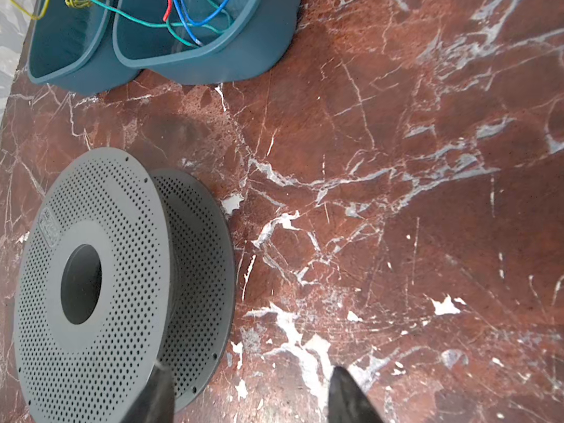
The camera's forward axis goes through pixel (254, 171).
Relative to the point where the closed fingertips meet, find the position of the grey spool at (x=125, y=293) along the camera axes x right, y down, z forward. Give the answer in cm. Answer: (-7.8, 1.9, 13.7)
